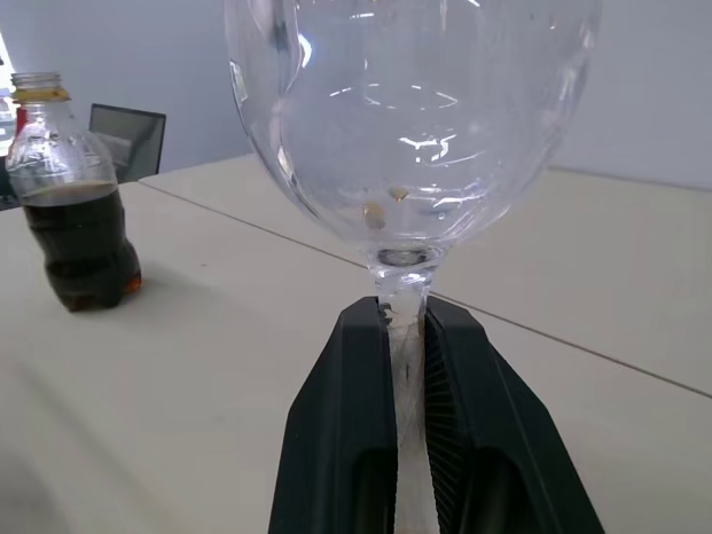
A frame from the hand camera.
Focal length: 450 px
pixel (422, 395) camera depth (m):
0.08
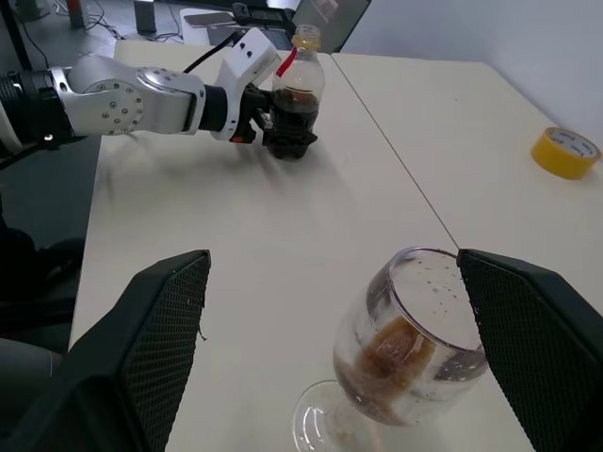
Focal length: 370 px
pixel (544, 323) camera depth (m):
0.07
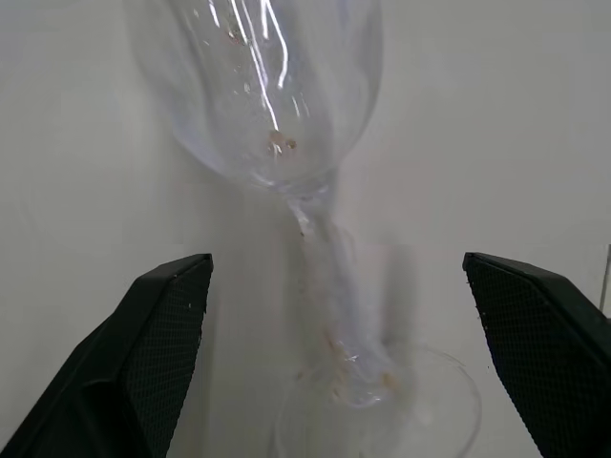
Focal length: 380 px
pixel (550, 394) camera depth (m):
0.07
